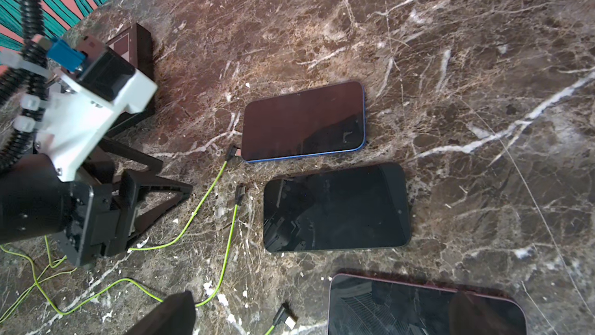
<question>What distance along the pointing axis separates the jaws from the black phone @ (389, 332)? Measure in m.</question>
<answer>roughly 0.072 m</answer>
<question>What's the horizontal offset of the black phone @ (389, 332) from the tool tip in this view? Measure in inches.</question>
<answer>right by 2.2 in</answer>
